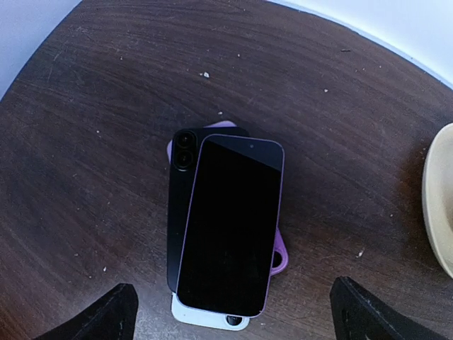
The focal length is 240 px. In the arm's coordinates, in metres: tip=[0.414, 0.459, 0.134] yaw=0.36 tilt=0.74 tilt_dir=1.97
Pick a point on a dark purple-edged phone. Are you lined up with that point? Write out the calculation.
Dark purple-edged phone: at (225, 265)
Spot straight below the gripper: (238, 275)
Offset right in the image ≈ -0.010 m
Offset up in the image ≈ 0.007 m
Image right, in the arm's axes = (cos(yaw), sin(yaw)) = (cos(0.36), sin(0.36)) = (0.936, 0.352)
Image up, in the arm's axes = (-sin(yaw), cos(yaw)) = (-0.352, 0.936)
Move = offset right × image right + offset up × image up = -0.010 × (0.936, 0.352) + 0.007 × (-0.352, 0.936) = (-0.012, 0.003) m
Target = tip + move = (0.414, 0.459) + (-0.012, 0.003) = (0.402, 0.462) m
Length of the move = √((-0.012)² + 0.003²) = 0.012 m
Lined up (within 0.02 m)? 0.012 < 0.02, so yes
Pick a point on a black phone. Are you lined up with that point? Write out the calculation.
Black phone: at (187, 139)
Spot straight below the gripper: (238, 275)
Offset right in the image ≈ -0.042 m
Offset up in the image ≈ 0.115 m
Image right, in the arm's axes = (cos(yaw), sin(yaw)) = (cos(0.36), sin(0.36)) = (0.936, 0.352)
Image up, in the arm's axes = (-sin(yaw), cos(yaw)) = (-0.352, 0.936)
Move = offset right × image right + offset up × image up = -0.042 × (0.936, 0.352) + 0.115 × (-0.352, 0.936) = (-0.080, 0.093) m
Target = tip + move = (0.414, 0.459) + (-0.080, 0.093) = (0.334, 0.552) m
Length of the move = √((-0.080)² + 0.093²) = 0.123 m
Lined up (within 0.02 m)? 0.123 ≥ 0.02, so no
